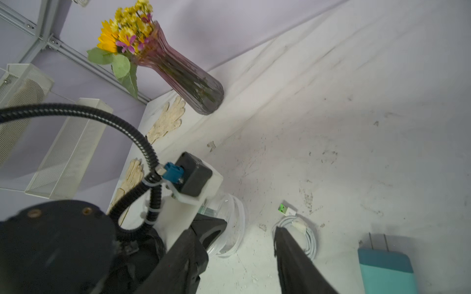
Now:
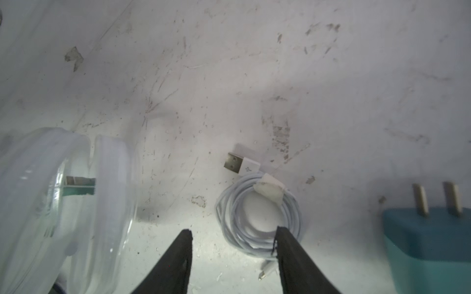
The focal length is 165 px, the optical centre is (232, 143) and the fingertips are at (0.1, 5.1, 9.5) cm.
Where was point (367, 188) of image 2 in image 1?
[352, 235]
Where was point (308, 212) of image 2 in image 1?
[320, 242]
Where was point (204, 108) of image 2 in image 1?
[271, 179]
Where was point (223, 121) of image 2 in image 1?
[279, 187]
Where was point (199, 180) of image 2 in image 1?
[264, 216]
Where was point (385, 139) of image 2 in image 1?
[361, 210]
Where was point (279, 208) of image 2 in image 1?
[304, 236]
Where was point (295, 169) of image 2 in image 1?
[315, 218]
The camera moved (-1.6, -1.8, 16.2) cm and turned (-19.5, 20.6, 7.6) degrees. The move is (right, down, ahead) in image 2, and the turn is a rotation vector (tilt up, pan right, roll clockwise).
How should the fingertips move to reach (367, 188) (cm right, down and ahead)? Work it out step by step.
Same point in image 1: (352, 235)
Lens distortion: small
Without the rotation = (352, 235) rotated by (19.5, -20.6, -7.6) degrees = (276, 153)
Shift in x = 276 − 367 = -91 px
Pixels from centre = 276 − 232 = 44 px
Depth = (focal length × move right − pixels from centre × move ahead) / shift = (165 × (-1.6) − 44 × 16.2) / (-91) = (-264 − 712.8) / (-91) = -976.8 / (-91) = 10.7 cm
Right of the camera ≈ 8.8 cm
Down from the camera ≈ 2.7 cm
Offset = (right, down, depth) − fingertips = (8.8, 2.7, 10.7) − (0.1, 5.1, 9.5) = (8.7, -2.4, 1.2) cm
Would the fingertips close on that exact spot? no
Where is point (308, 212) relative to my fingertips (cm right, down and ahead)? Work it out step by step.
Same point in image 1: (320, 242)
Lens distortion: small
Without the rotation = (320, 242) rotated by (19.5, -20.6, -7.6) degrees = (254, 164)
Shift in x = 254 − 308 = -54 px
Pixels from centre = 254 − 232 = 22 px
Depth = (focal length × move right − pixels from centre × move ahead) / shift = (165 × (-1.6) − 22 × 16.2) / (-54) = (-264 − 356.4) / (-54) = -620.4 / (-54) = 11.5 cm
Right of the camera ≈ 5.3 cm
Down from the camera ≈ 4.4 cm
Offset = (right, down, depth) − fingertips = (5.3, 4.4, 11.5) − (0.1, 5.1, 9.5) = (5.2, -0.7, 2.0) cm
Would the fingertips close on that exact spot? no
